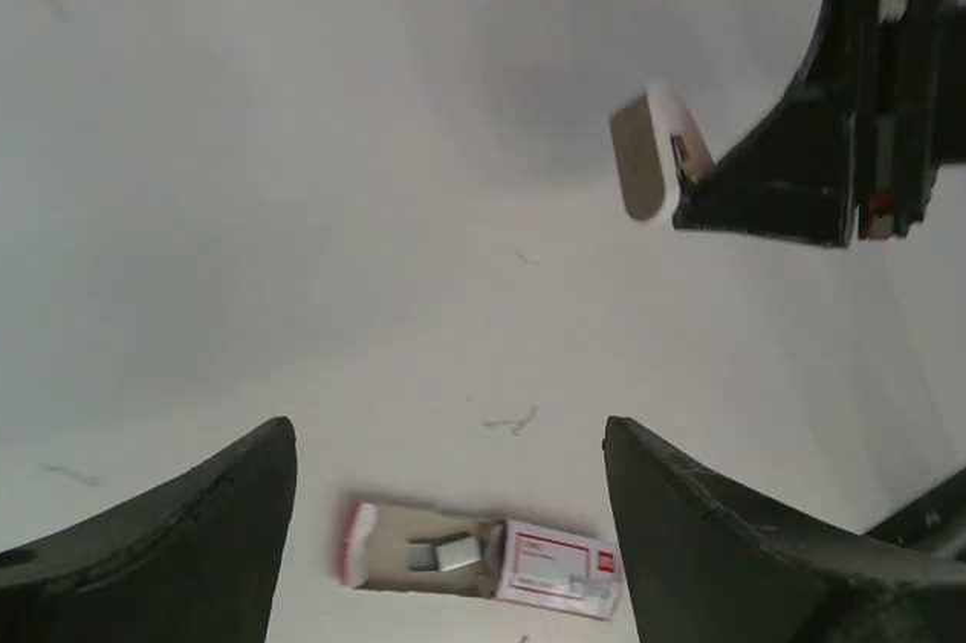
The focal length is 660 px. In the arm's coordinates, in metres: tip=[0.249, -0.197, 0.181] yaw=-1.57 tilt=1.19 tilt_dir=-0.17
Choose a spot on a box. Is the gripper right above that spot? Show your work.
Box: pixel (546, 567)
Spot straight below the gripper: (304, 489)
Offset right in the image ≈ 0.116 m
Offset up in the image ≈ -0.036 m
Image right, in the arm's axes = (cos(yaw), sin(yaw)) = (cos(-1.57), sin(-1.57)) = (0.001, -1.000)
Image up, in the arm's axes = (-sin(yaw), cos(yaw)) = (1.000, 0.001)
Move = offset right × image right + offset up × image up = 0.116 × (0.001, -1.000) + (-0.036) × (1.000, 0.001) = (-0.036, -0.116) m
Target = tip + move = (0.249, -0.197) + (-0.036, -0.116) = (0.213, -0.313) m
Length of the move = √((-0.036)² + (-0.116)²) = 0.121 m
Lined up (within 0.02 m)? 0.121 ≥ 0.02, so no
